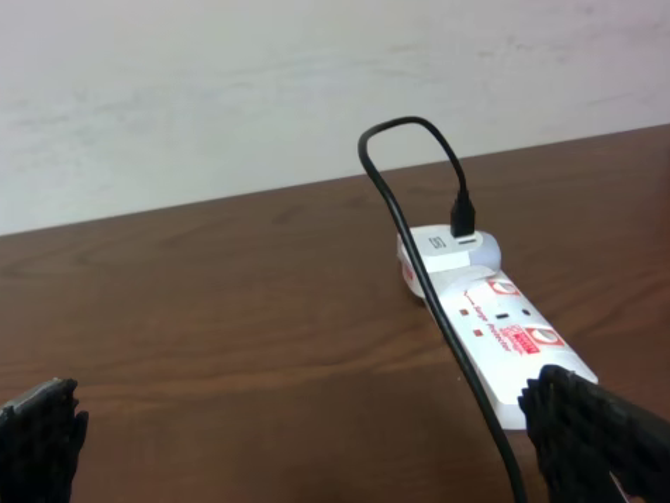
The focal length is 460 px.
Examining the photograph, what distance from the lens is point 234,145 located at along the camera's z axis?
22.95 inches

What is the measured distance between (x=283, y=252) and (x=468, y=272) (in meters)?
0.20

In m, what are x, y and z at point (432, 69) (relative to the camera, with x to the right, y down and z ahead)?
(0.120, -0.226, 0.580)

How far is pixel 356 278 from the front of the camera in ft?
1.38

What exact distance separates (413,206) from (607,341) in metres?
0.25

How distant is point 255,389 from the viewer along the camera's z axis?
1.044 ft

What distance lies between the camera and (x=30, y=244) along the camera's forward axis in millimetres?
553

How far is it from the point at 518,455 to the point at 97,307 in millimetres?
370

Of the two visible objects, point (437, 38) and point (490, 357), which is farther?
point (437, 38)

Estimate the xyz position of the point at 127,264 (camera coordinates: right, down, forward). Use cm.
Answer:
(-23.1, 1.4, 48.6)

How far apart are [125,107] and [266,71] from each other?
178 mm

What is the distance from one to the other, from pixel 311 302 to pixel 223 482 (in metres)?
0.17

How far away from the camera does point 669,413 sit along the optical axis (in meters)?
0.28

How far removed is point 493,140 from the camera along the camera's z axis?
0.64m

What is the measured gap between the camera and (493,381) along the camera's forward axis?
279 mm

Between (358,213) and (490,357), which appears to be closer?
(490,357)

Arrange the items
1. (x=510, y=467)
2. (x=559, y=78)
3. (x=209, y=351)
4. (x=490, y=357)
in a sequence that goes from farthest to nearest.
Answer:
(x=559, y=78) > (x=209, y=351) > (x=490, y=357) > (x=510, y=467)

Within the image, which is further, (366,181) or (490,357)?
(366,181)

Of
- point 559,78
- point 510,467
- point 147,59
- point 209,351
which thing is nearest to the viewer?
point 510,467

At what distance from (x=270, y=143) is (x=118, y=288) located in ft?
0.87

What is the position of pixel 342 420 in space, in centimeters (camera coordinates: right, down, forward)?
(0.4, 10.7, 29.1)

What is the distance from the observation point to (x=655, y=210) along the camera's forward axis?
474 millimetres

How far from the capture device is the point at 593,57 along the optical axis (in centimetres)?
60.7
